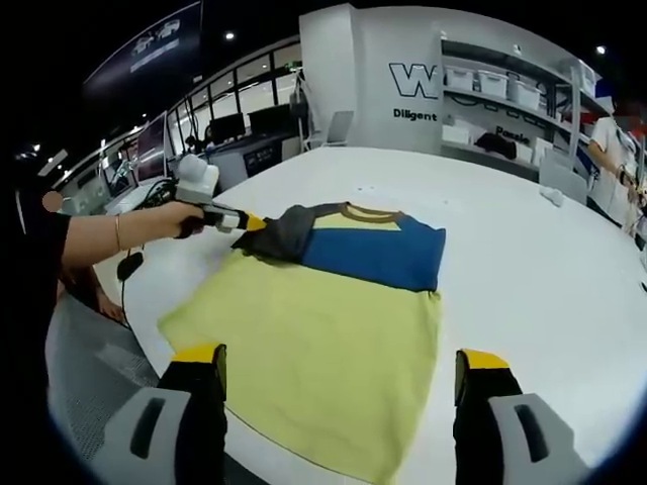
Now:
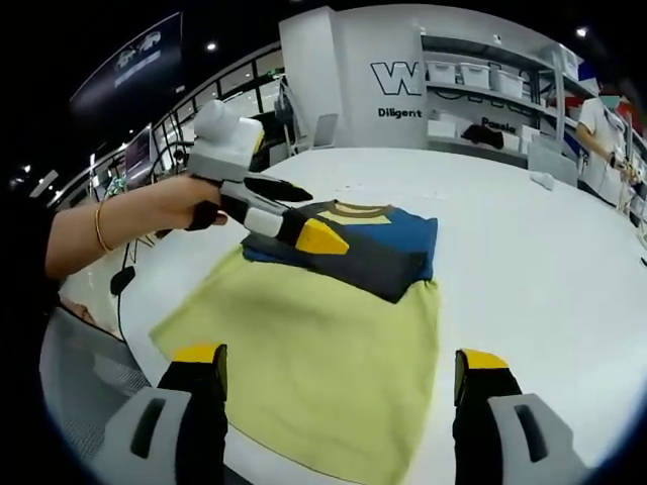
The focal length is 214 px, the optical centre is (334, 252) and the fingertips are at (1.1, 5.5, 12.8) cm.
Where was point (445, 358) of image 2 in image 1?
[443, 364]
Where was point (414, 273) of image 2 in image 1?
[420, 281]
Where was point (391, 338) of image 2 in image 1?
[393, 343]
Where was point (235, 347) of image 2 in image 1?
[240, 340]
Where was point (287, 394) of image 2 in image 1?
[288, 389]
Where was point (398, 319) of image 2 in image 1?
[401, 325]
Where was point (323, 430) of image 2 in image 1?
[321, 424]
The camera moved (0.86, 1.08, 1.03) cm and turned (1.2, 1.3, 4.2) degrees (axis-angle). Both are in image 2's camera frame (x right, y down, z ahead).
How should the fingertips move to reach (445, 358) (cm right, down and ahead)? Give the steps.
Match in image 1: (443, 364)
Lens distortion: too large to triangulate
Estimated depth ≈ 17.0 cm
Right of the camera ≈ 10.8 cm
Down from the camera ≈ 10.4 cm
From the fingertips = (right, down, depth) - fingertips = (10.8, 10.4, 17.0) - (1.1, 5.5, 12.8) = (9.7, 4.9, 4.2) cm
Between the fingers? no
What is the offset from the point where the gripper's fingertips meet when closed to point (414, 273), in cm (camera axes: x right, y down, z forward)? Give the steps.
Match in image 1: (420, 281)
Lens distortion: small
Corrected for the turn = (420, 281) rotated by (-1.2, -1.3, -4.2) degrees = (417, 279)
Disparity in y = 279 - 273 = 6 px, too small to triangulate
Estimated depth ≈ 26.0 cm
Right of the camera ≈ 10.3 cm
Down from the camera ≈ 2.7 cm
From the fingertips = (right, down, depth) - fingertips = (10.3, 2.7, 26.0) - (1.1, 5.5, 12.8) = (9.2, -2.8, 13.2) cm
Between the fingers? no
